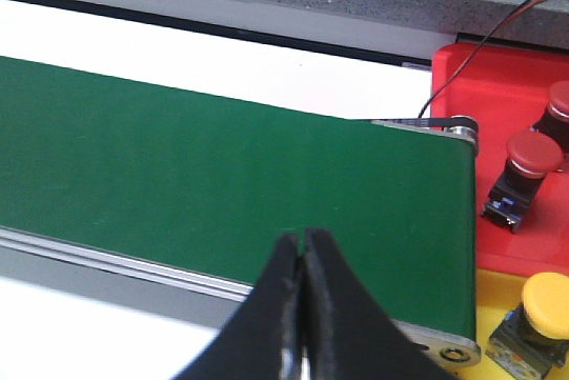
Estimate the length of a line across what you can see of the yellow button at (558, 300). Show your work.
Real size ≈ 3.6 cm
Edge pixels: (558, 274), (558, 338)
Apparent size = 338 - 274 = 64 px
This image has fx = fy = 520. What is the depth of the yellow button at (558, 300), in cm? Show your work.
Distance = focal length * real size / apparent size = 520 * 3.6 / 64 = 29.2 cm
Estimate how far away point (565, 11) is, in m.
0.456
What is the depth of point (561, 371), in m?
0.332
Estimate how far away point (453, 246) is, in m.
0.318
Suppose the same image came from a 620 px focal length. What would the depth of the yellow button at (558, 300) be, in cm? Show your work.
Distance = focal length * real size / apparent size = 620 * 3.6 / 64 = 34.9 cm
